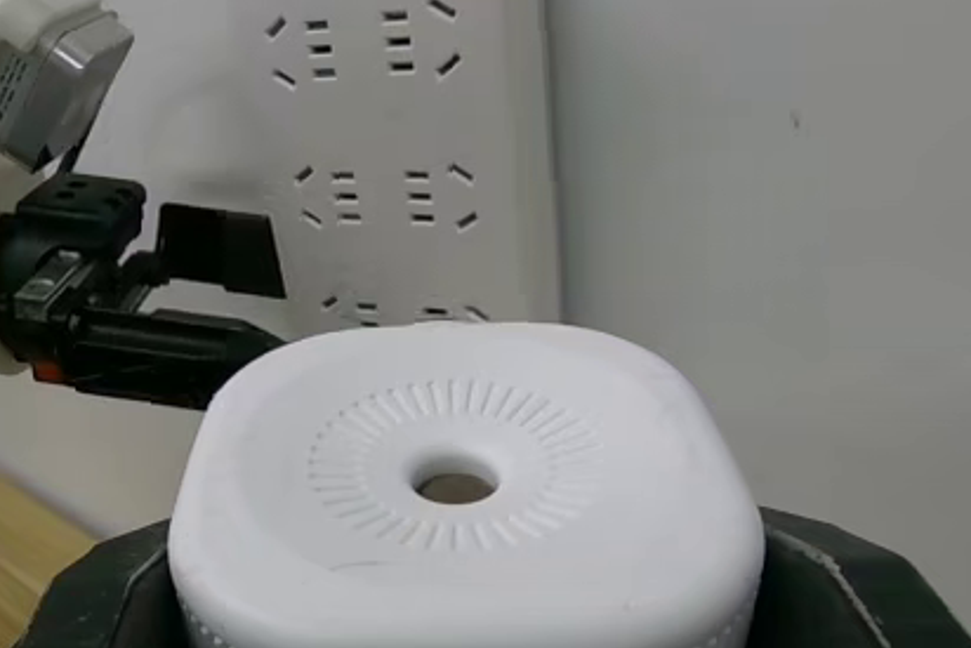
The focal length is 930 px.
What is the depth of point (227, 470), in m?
0.09
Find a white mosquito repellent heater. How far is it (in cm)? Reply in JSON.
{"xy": [467, 545], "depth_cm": 8.0}
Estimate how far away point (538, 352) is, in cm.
11.1
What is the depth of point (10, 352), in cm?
27.8
